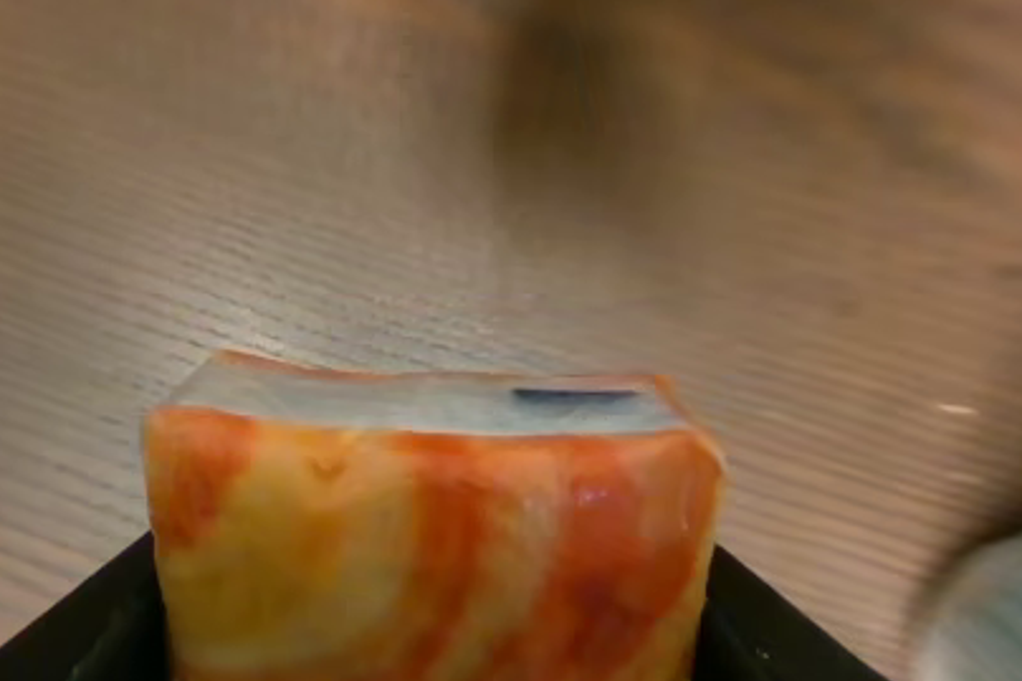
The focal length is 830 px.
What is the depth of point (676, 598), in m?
0.072
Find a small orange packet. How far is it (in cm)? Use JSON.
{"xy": [438, 530], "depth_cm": 6.7}
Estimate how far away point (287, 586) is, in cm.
6.9
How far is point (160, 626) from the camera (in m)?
0.079
